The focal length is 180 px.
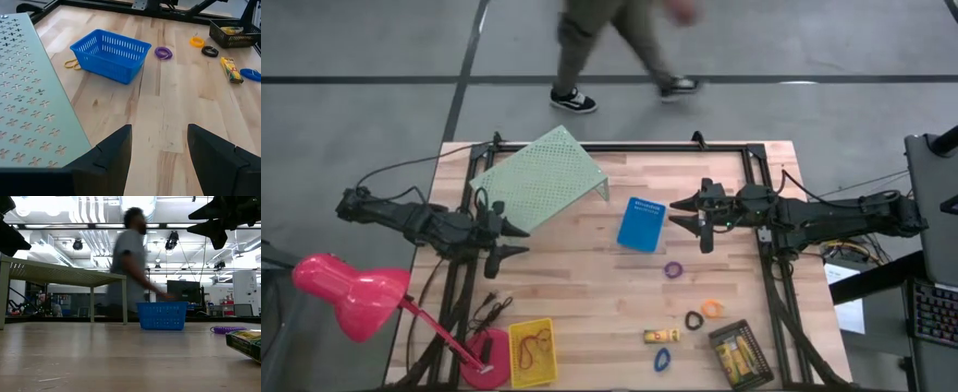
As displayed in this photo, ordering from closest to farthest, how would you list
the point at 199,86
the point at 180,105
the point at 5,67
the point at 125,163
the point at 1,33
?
the point at 125,163, the point at 5,67, the point at 1,33, the point at 180,105, the point at 199,86

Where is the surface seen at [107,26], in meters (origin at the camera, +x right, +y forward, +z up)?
(-0.075, 0.592, 0.237)

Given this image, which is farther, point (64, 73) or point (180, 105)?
point (64, 73)

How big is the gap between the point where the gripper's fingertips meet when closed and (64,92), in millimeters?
95

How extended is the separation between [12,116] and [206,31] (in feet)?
2.127

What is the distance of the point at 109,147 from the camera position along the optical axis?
0.239 feet

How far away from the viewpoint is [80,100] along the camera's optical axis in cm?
35.5

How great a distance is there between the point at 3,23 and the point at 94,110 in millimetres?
182

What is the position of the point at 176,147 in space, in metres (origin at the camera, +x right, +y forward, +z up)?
(0.078, 0.290, -0.083)

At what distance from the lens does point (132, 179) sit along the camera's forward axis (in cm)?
25.3

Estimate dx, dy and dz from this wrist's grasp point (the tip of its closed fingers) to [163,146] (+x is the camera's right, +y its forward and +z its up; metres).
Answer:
(0.036, 0.182, -0.061)

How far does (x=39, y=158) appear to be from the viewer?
115 mm

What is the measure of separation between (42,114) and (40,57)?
3.23 inches

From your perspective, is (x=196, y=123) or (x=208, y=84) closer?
(x=196, y=123)

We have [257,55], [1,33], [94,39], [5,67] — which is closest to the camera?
[5,67]

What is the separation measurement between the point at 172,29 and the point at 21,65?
21.33 inches

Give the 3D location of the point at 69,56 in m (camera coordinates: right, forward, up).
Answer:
(-0.152, 0.458, 0.105)

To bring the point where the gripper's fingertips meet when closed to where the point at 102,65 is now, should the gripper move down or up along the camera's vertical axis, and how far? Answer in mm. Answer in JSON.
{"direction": "up", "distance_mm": 89}

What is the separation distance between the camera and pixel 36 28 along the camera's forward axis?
0.547 m

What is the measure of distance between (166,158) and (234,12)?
0.760m

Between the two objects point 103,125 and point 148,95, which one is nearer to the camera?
point 103,125

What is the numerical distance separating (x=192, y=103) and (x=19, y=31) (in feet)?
1.032

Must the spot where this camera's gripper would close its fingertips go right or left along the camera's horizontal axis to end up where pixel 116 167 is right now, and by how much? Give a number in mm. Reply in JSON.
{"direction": "left", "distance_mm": 25}

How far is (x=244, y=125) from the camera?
329 mm

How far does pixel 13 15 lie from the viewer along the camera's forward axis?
254 mm

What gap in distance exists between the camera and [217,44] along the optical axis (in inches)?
21.65

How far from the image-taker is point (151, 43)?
53.2cm
